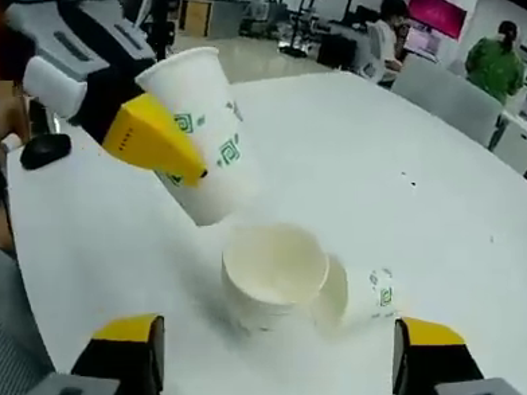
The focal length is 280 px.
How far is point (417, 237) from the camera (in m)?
0.40
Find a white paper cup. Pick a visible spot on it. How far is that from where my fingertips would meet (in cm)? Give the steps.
Where the fingertips would meet: pixel (300, 299), depth ≈ 12.8 cm
White paper cup: pixel (273, 265), depth ≈ 19.0 cm
Forward = object depth - fingertip depth = 19.0 - 12.8 = 6.2 cm
Right of the fingertips ≈ -1.4 cm
Down from the fingertips ≈ 0.1 cm
Distance = √(forward² + right² + down²) = √(6.2² + (-1.4)² + 0.1²) = 6.4 cm
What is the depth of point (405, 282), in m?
0.32
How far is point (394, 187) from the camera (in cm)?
48.9
